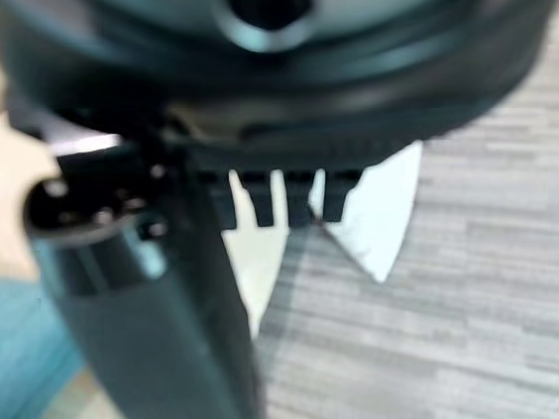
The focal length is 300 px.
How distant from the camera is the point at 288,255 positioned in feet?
2.44

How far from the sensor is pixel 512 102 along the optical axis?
817 mm

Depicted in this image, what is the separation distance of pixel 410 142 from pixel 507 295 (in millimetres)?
665

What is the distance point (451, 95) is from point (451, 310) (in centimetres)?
63.8

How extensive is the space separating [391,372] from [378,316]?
0.352ft

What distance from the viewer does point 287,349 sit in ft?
2.03

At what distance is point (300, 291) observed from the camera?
26.88 inches

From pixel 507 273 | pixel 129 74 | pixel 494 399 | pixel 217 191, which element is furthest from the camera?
pixel 507 273

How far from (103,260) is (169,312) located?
21 mm

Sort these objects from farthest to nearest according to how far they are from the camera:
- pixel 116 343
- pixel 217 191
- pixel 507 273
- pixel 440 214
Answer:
1. pixel 440 214
2. pixel 507 273
3. pixel 217 191
4. pixel 116 343

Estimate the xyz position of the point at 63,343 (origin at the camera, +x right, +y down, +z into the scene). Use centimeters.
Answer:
(-14.9, 9.3, 20.9)

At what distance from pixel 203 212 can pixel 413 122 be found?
0.198 feet

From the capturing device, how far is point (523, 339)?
1.669 feet

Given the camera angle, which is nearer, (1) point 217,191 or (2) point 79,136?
(2) point 79,136

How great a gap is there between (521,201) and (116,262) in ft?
2.71

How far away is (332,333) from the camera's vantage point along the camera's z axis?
0.61m

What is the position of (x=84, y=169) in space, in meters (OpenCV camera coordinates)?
(-0.044, -0.009, 0.071)

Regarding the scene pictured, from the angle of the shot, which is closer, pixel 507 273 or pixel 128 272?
pixel 128 272

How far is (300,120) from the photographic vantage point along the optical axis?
0.196 feet

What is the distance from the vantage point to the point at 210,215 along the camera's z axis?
0.306 feet

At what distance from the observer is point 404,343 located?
0.56 metres

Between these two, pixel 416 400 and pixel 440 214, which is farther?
pixel 440 214

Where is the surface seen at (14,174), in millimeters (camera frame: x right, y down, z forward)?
(-407, -52, 484)
